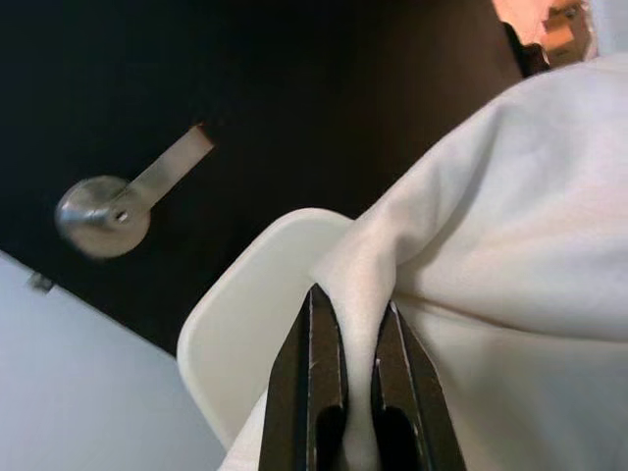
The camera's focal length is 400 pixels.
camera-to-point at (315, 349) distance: 8 cm
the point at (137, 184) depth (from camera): 34 cm
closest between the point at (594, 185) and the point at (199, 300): The point at (594, 185)
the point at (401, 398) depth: 7 cm
